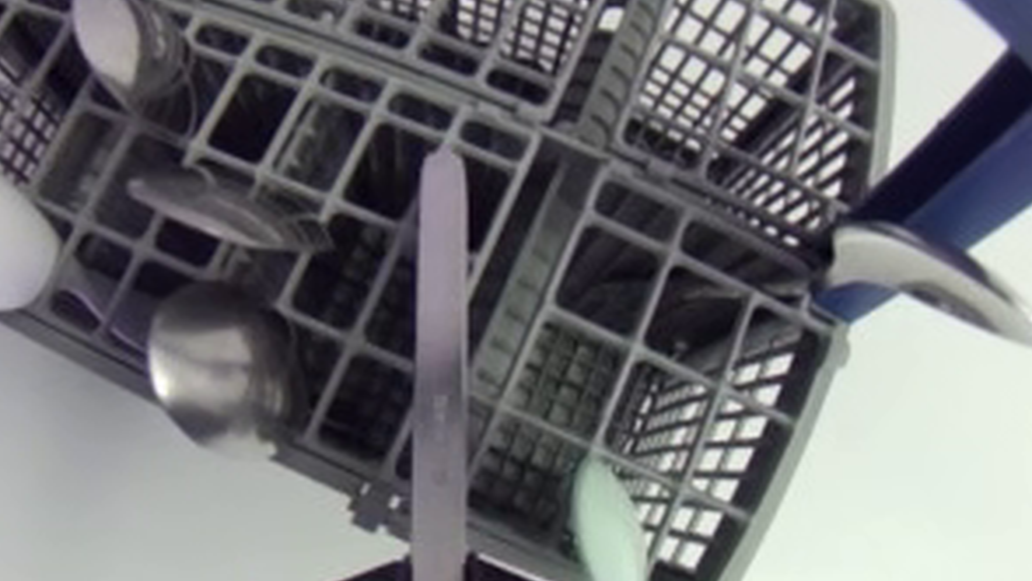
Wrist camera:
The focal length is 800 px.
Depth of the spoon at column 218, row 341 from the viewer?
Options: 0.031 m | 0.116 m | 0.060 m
0.116 m
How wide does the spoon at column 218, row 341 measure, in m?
0.023 m
